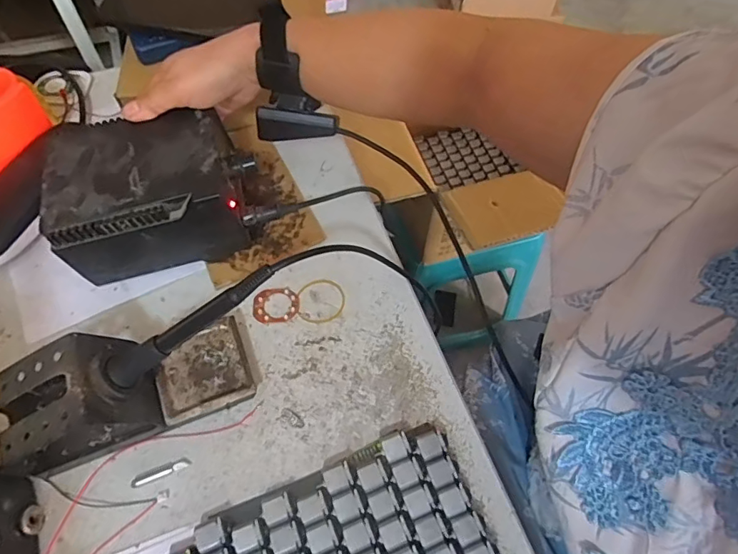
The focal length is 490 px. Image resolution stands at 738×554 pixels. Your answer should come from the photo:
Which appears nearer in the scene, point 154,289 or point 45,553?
point 45,553

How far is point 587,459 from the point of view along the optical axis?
0.853 feet

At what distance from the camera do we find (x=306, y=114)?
1.376ft

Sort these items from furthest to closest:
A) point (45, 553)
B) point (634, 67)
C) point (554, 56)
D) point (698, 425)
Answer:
point (45, 553), point (554, 56), point (634, 67), point (698, 425)

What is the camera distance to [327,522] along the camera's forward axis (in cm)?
33.6

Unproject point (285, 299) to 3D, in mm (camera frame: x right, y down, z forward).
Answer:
(-74, 20, 430)

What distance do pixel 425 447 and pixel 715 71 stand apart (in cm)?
28.1

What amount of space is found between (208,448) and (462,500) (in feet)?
0.631

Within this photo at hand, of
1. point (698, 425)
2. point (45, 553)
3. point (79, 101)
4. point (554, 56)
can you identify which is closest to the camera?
point (698, 425)

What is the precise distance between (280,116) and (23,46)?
5.542ft

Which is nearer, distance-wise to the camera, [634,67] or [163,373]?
[634,67]

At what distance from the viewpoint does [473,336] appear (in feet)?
3.677

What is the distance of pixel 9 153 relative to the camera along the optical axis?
454 millimetres

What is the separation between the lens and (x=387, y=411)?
1.270 ft

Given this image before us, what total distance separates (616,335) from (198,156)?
0.315m

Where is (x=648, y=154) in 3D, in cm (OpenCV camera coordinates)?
(11.3, -5.0, 19.9)

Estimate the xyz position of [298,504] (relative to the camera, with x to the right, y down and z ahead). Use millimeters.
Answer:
(-49, 159, 343)

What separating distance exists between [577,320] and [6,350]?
436 mm

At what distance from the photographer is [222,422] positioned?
1.250 ft

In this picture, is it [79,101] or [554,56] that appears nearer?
[554,56]

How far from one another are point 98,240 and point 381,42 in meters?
0.260

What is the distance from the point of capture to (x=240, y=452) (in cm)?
37.1

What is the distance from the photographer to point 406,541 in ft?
1.085
